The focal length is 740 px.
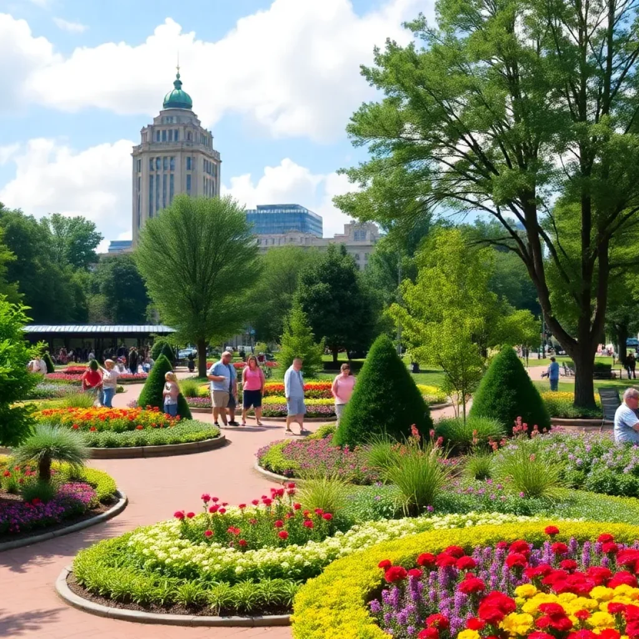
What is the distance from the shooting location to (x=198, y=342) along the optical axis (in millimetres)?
40406

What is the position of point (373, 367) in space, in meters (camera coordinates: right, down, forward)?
(0.89, 0.80, 12.21)

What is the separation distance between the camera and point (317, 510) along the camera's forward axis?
7250 mm

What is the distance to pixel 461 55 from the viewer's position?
65.5 feet

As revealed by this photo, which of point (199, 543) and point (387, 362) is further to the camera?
point (387, 362)

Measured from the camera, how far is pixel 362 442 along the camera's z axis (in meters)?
11.8

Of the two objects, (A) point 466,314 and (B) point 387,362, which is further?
(A) point 466,314

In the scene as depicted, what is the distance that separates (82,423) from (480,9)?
15135 millimetres

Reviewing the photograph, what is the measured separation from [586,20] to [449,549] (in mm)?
19504

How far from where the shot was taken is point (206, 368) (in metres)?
46.9

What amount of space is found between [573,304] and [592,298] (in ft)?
6.76

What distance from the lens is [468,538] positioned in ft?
21.0

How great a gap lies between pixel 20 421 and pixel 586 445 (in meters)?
7.82

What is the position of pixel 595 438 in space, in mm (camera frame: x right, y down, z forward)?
(4179, 1799, 11203)

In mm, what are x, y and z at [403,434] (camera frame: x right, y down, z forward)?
(1326, 1809, 11695)

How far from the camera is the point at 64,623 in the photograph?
5664 millimetres

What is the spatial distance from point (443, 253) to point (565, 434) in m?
10.2

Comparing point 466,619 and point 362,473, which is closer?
point 466,619

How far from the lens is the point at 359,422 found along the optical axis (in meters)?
11.9

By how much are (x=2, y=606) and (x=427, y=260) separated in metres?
18.2

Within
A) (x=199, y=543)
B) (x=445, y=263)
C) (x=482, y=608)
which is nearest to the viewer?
(x=482, y=608)

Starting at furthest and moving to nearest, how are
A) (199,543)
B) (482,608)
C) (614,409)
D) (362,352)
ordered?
1. (362,352)
2. (614,409)
3. (199,543)
4. (482,608)

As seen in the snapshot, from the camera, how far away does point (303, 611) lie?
4992mm
